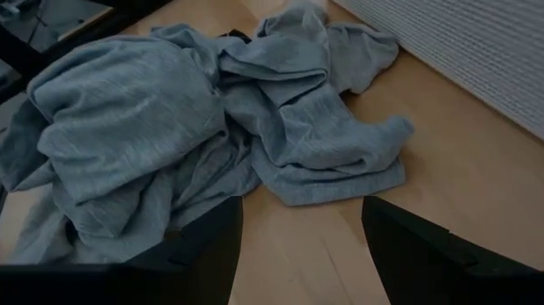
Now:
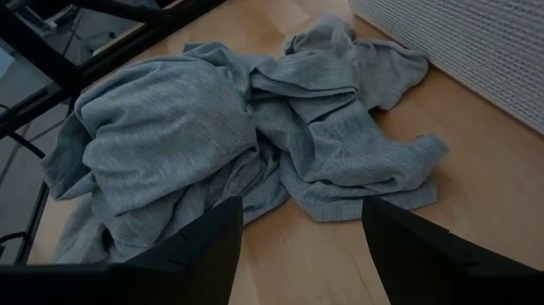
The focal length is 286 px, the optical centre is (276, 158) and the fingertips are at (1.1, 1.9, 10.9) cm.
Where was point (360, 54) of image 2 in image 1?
[331, 36]
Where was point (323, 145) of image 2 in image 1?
[294, 128]
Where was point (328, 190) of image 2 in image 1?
[299, 173]
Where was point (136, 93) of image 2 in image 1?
[93, 74]
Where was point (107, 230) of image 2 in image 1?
[71, 222]
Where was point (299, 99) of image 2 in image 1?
[270, 83]
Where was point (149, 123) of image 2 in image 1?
[109, 106]
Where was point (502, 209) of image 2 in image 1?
[465, 188]
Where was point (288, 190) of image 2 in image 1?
[259, 175]
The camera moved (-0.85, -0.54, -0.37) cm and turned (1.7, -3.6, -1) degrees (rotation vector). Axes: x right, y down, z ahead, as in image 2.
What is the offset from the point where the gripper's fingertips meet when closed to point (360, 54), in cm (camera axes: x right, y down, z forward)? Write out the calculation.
Match in image 1: (331, 36)
Lens distortion: small
With the camera's turn undone = (331, 36) rotated by (-1.7, 3.6, 1) degrees = (351, 45)
Disparity in x = 351 - 360 = -9 px, too small to triangulate
Estimated depth ≈ 26.5 cm
Right of the camera ≈ 7.9 cm
Down from the camera ≈ -9.8 cm
From the fingertips = (right, down, depth) - fingertips = (7.9, -9.8, 26.5) - (1.1, 1.9, 10.9) = (6.8, -11.7, 15.6) cm
Between the fingers? no
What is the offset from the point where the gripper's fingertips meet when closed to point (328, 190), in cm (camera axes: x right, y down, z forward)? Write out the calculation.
Match in image 1: (299, 173)
Lens distortion: small
With the camera's turn undone = (299, 173) rotated by (-1.7, 3.6, 1) degrees = (317, 182)
Disparity in x = 317 - 328 = -11 px
Pixels from centre = 317 - 276 = 41 px
Depth = (focal length · move right - pixels from centre · move ahead) / disparity = (286 · (-0.85) - 41 · (-0.37)) / (-11) = (-243.1 - (-15.17)) / (-11) = -227.93 / (-11) = 20.7 cm
Right of the camera = (x - centre x) · depth / focal length = (328 - 276) · 20.7 / 286 = 3.8 cm
Down from the camera = (y - centre y) · depth / focal length = (190 - 158) · 20.7 / 286 = 2.3 cm
From the fingertips = (right, down, depth) - fingertips = (3.8, 2.3, 20.7) - (1.1, 1.9, 10.9) = (2.7, 0.4, 9.8) cm
Between the fingers? no
